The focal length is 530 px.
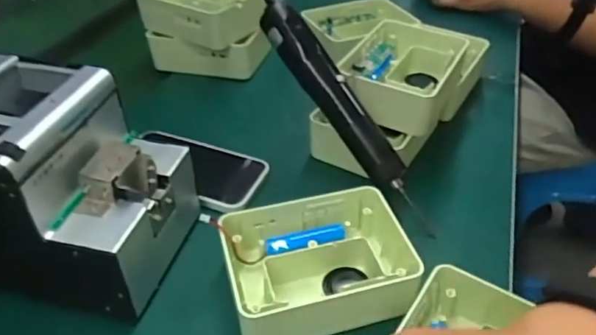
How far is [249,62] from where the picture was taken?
2.221 ft

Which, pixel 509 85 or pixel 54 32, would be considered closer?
pixel 509 85

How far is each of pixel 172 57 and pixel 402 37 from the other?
298mm

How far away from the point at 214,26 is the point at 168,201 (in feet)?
0.946

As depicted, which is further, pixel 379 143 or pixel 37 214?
pixel 379 143

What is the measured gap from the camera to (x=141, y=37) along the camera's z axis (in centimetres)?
73.1

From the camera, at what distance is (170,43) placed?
0.681 meters

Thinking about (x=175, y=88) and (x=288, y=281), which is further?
(x=175, y=88)

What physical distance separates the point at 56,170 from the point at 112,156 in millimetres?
42

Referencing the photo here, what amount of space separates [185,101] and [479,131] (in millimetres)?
375

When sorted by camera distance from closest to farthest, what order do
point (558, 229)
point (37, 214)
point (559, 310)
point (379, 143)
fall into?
point (559, 310)
point (37, 214)
point (379, 143)
point (558, 229)

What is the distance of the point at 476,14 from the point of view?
856 mm

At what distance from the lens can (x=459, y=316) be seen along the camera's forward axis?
0.413 meters

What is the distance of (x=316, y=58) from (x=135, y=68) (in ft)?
1.107

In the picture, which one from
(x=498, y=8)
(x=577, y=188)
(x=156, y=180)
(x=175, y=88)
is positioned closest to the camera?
(x=156, y=180)

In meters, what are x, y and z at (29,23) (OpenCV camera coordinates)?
(-0.526, -0.283, 1.065)

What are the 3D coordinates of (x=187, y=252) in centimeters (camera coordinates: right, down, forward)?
(-9.6, 7.4, 46.7)

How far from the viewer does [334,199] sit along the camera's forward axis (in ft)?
1.502

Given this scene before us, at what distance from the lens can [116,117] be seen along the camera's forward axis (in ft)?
1.467

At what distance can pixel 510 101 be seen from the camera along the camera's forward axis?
676 millimetres

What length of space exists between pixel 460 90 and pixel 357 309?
1.084ft

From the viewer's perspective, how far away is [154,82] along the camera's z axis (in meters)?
0.715

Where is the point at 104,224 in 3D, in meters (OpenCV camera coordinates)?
(-0.136, 0.041, 0.382)
